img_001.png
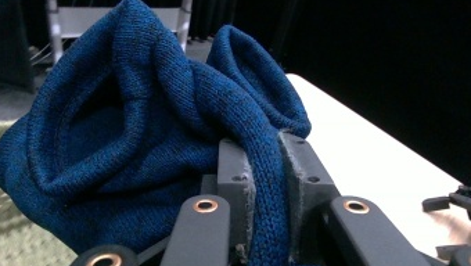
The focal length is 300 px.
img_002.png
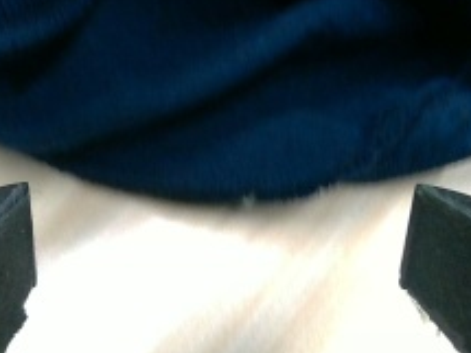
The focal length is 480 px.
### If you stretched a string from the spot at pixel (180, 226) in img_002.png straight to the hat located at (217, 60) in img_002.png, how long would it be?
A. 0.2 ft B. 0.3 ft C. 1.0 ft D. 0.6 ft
A. 0.2 ft

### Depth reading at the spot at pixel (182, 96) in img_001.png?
0.3 ft

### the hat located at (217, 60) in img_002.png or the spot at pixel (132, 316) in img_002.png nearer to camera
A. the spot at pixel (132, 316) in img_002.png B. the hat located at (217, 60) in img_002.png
A. the spot at pixel (132, 316) in img_002.png

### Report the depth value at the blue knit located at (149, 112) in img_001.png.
0.4 ft

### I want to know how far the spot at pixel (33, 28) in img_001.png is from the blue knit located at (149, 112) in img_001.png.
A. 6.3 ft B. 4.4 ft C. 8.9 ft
A. 6.3 ft

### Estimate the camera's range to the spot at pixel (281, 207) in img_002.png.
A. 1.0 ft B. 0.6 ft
B. 0.6 ft

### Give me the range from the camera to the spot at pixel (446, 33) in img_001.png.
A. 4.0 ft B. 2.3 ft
A. 4.0 ft

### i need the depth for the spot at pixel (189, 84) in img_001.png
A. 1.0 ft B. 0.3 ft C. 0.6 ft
B. 0.3 ft

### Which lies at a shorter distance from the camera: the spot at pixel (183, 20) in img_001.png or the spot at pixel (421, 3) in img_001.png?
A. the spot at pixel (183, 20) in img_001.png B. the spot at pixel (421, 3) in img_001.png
B. the spot at pixel (421, 3) in img_001.png

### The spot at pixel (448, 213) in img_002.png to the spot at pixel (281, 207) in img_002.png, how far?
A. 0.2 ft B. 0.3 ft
B. 0.3 ft

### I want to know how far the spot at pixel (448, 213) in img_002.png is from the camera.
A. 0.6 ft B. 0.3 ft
B. 0.3 ft

